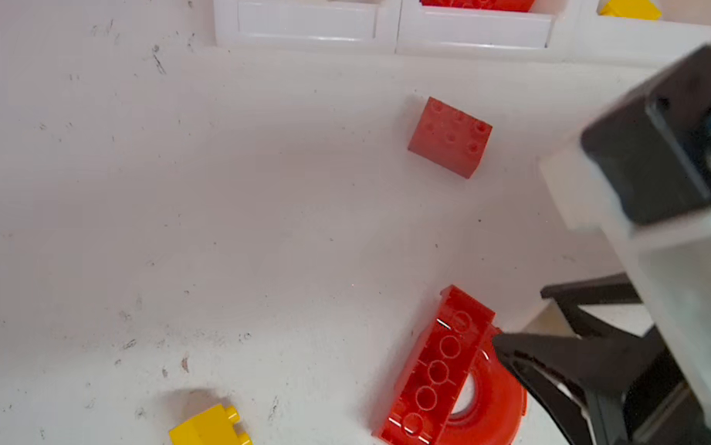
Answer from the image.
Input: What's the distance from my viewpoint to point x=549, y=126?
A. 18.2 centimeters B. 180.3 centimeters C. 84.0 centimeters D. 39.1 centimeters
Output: D
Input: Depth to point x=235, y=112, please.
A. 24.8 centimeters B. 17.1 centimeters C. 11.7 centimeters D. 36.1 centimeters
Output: D
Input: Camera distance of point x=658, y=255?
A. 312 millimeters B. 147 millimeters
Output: B
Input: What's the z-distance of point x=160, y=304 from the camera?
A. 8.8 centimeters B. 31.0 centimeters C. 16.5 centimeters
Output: B
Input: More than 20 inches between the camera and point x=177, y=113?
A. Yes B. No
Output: B
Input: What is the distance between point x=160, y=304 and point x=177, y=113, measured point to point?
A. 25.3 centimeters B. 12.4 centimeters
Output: B
